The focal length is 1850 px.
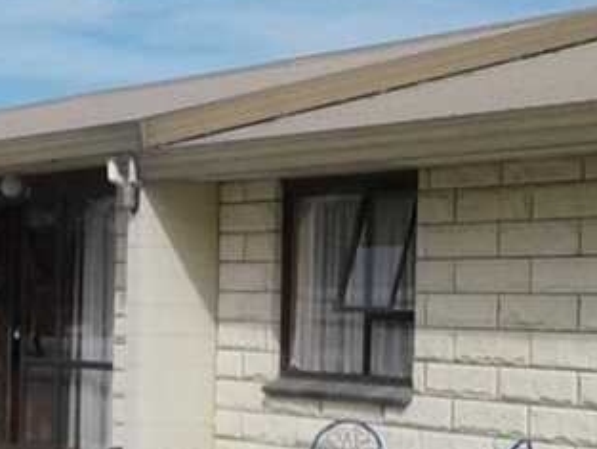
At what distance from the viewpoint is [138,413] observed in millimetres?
11712

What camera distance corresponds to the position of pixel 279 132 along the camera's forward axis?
10.9 meters

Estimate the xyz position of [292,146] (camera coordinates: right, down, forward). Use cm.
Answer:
(-3, -44, 1057)

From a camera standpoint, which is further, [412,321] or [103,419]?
[103,419]

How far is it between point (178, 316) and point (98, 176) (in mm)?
2317

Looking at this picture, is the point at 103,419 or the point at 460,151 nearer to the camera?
the point at 460,151

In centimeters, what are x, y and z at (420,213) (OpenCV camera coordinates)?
(69, -6, 1069)

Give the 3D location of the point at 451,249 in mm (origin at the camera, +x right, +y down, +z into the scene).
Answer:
(847, 140, 10477)

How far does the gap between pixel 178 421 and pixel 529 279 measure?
2927 mm

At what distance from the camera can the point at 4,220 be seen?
49.5ft

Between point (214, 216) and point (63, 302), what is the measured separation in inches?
104

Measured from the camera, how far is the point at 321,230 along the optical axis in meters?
11.6

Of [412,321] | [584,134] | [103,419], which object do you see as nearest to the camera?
[584,134]

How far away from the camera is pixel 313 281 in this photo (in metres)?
11.6

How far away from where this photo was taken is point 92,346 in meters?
14.1

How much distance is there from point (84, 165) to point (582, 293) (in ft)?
16.0

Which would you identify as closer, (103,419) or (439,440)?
(439,440)

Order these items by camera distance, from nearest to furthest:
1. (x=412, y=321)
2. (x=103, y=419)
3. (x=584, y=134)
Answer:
1. (x=584, y=134)
2. (x=412, y=321)
3. (x=103, y=419)

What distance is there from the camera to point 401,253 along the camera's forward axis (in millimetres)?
10986

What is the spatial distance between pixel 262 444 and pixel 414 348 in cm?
150

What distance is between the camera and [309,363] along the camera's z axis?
1162 cm

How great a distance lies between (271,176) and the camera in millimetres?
11558

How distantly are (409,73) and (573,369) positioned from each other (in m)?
3.47
